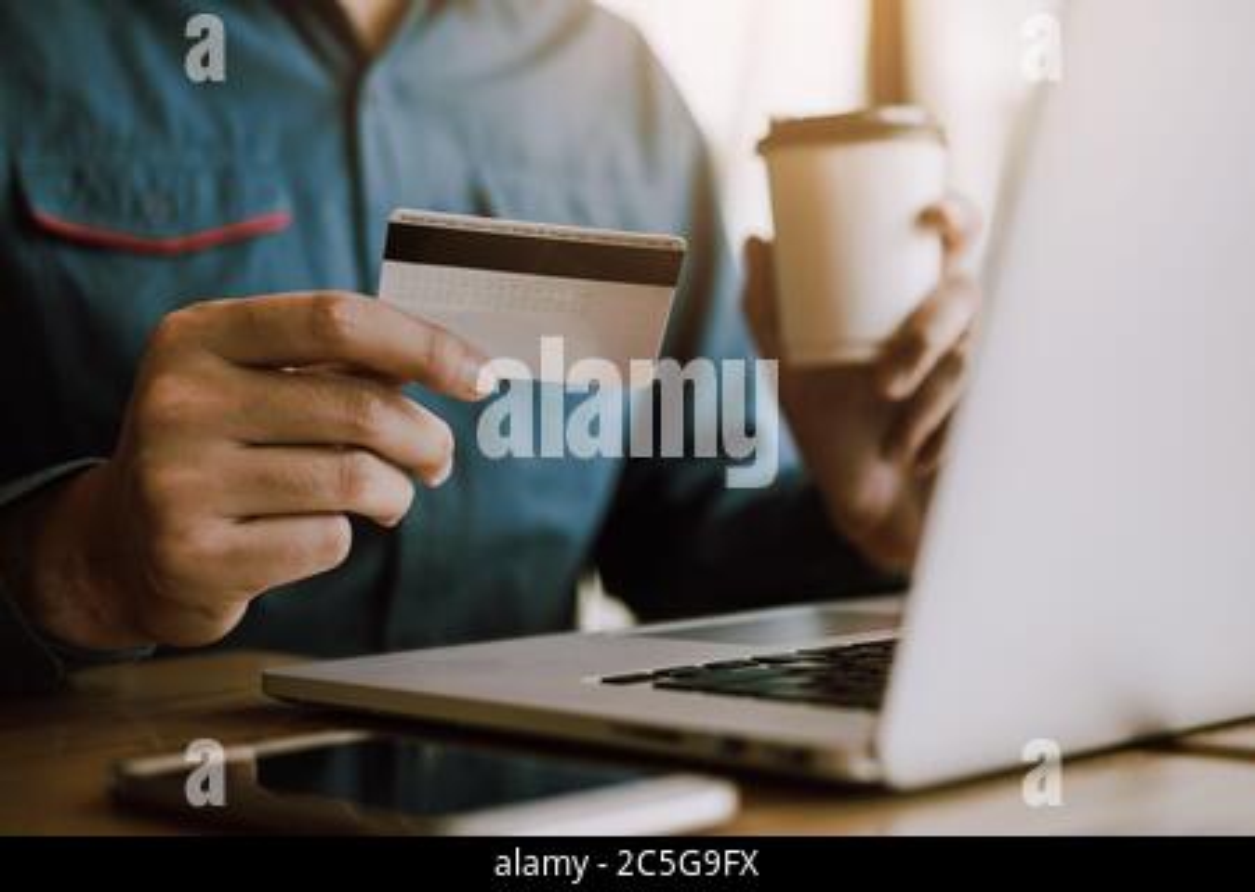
1. What is the distance between the camera and the smartphone in centimeters?
62.1
2. Tell me the distance from the camera to the laptop keyboard. I need it in centimeters.
70.6
3. How far does the camera sit from the surface at (x=1119, y=79) in centimeters?
59.7
4. Let me know the depth of the surface at (x=29, y=151). I need it in centimeters.
117.0
